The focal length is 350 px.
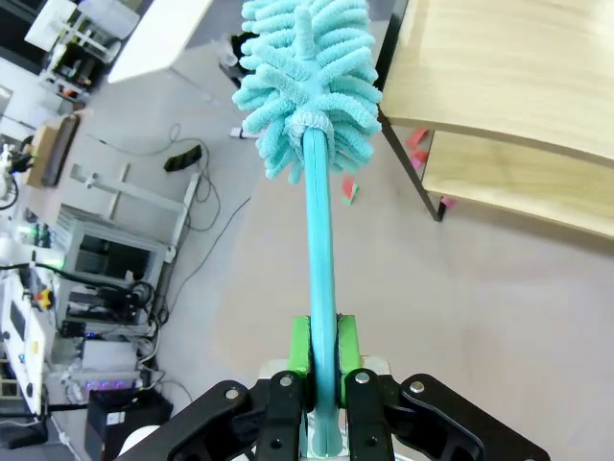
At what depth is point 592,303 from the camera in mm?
401

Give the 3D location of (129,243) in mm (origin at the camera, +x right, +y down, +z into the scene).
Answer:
(-1023, 40, 1770)

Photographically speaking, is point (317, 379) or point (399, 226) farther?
point (399, 226)

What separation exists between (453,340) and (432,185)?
0.254 meters

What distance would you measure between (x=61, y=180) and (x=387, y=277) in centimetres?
158.9

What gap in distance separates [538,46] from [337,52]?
0.189 meters

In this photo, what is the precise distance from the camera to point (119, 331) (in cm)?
177.6

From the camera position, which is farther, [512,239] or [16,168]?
[16,168]

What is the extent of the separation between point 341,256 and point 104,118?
3.809 metres

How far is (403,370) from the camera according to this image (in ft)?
1.722

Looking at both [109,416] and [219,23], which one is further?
[219,23]

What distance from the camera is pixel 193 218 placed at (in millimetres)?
2078

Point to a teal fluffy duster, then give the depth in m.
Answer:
(307, 78), 0.136 m

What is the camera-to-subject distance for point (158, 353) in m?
1.991

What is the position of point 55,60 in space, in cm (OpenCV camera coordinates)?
(-321.5, -219.9, 307.4)

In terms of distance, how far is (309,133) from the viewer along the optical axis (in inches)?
5.21

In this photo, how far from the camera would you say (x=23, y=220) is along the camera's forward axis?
6.623 ft

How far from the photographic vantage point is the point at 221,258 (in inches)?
74.82
